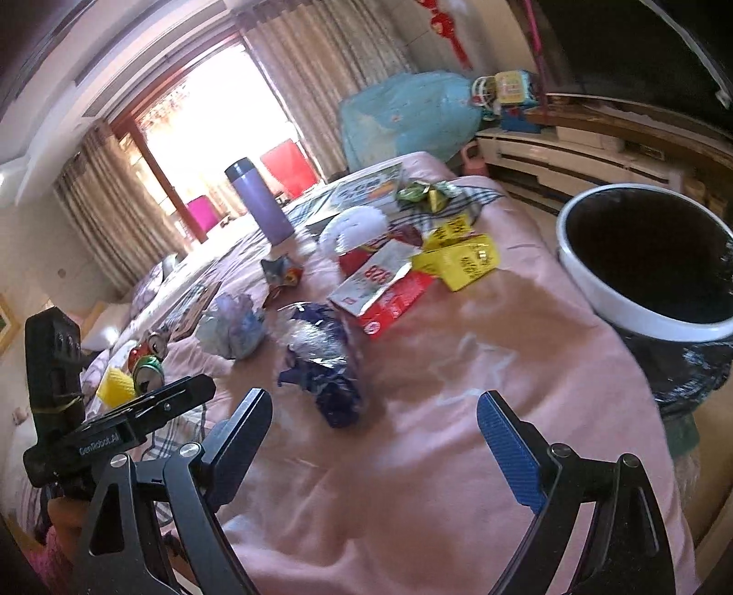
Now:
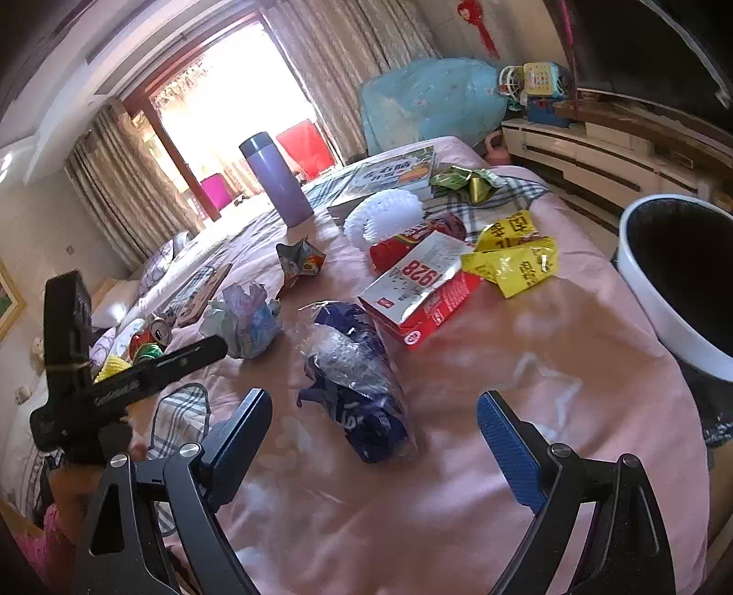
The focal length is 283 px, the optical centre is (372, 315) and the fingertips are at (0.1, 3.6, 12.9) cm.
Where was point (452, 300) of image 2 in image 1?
[407, 296]
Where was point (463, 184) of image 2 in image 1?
[423, 197]
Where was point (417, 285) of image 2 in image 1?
[375, 285]
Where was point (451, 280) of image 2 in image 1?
[404, 279]
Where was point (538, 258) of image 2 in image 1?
[477, 253]
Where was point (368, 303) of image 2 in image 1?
[335, 302]
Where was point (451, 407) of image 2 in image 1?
[404, 380]
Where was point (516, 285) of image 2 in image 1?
[461, 278]
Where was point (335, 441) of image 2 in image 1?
[309, 414]
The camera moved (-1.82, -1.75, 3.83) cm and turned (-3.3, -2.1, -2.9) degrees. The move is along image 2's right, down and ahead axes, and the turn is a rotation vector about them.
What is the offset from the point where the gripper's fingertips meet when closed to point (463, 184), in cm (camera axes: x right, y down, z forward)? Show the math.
In image 1: (423, 197)
Lens distortion: too large to triangulate
Depth by eye ≈ 28.2 cm
Right of the camera ≈ 10.3 cm
Down from the camera ≈ -14.7 cm
Offset = (right, down, depth) − fingertips = (10.3, -14.7, 28.2) − (0.1, 3.6, 12.9) = (10.2, -18.3, 15.3) cm
If I closed now, would that point be between the fingertips? no
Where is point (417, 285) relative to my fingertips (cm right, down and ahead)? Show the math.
In image 1: (375, 285)
Lens distortion: small
Corrected for the turn = (375, 285) rotated by (3.3, 2.1, 2.9) degrees = (387, 269)
Disparity in x = 387 − 417 = -30 px
Pixels from centre = 387 − 372 = 15 px
Depth = (focal length × move right − pixels from centre × move ahead) ÷ disparity = (283 × (-1.82) − 15 × 3.83) ÷ (-30) = (-515.06 − 57.45) ÷ (-30) = -572.51 ÷ (-30) = 19.1 cm
Right of the camera = (x − centre x) × depth ÷ focal length = (417 − 372) × 19.1 ÷ 283 = 3.0 cm
Down from the camera = (y − centre y) × depth ÷ focal length = (285 − 315) × 19.1 ÷ 283 = -2.0 cm
Offset = (right, down, depth) − fingertips = (3.0, -2.0, 19.1) − (0.1, 3.6, 12.9) = (2.9, -5.6, 6.2) cm
If I closed now, would that point be between the fingertips? no
